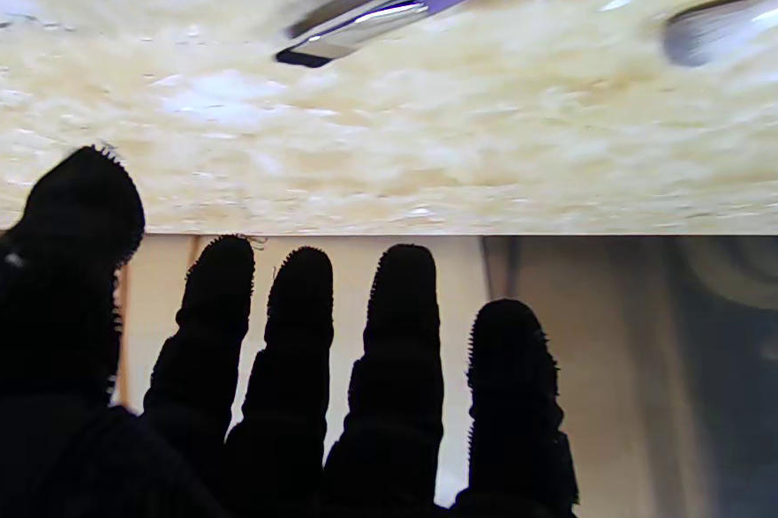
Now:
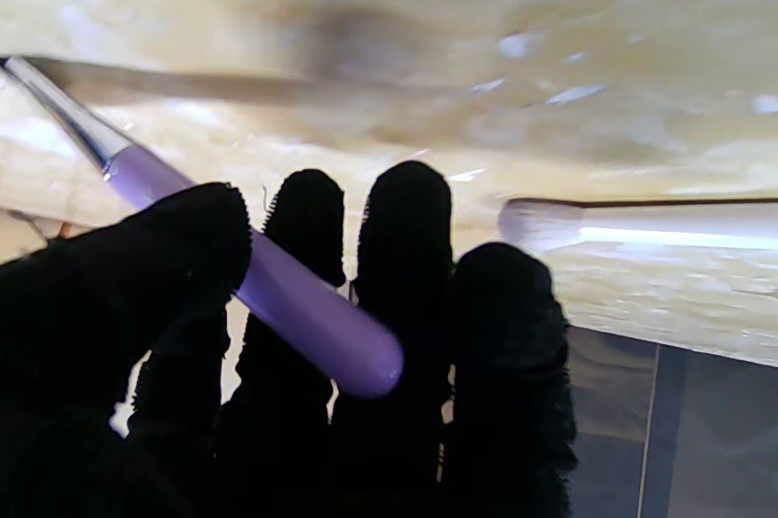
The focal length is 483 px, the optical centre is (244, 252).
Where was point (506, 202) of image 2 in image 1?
[668, 22]
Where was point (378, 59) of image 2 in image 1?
out of view
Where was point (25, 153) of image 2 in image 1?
[186, 133]
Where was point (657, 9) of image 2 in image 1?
out of view
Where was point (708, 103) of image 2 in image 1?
out of view
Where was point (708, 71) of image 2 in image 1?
out of view
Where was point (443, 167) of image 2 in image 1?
out of view
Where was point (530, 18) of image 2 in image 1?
out of view
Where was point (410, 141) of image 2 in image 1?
out of view
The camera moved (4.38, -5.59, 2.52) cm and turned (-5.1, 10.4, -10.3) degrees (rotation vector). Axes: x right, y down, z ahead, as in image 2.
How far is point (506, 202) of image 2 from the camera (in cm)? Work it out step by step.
Match in image 1: (668, 22)
Lens distortion: small
Corrected for the turn = (668, 22) rotated by (5.1, -10.4, 10.3) degrees = (578, 68)
Parallax in y = 68 - 202 = -134 px
Pixels from centre = 68 - 252 = -184 px
Depth = (focal length * move down - pixels from centre * move ahead) / parallax = (483 * (-5.59) - (-184) * 2.52) / (-134) = (-2699.97 - (-463.68)) / (-134) = -2236.29 / (-134) = 16.7 cm
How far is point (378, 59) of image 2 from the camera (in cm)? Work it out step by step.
Match in image 1: out of view, so can't triangulate
Estimated depth: about 10.1 cm
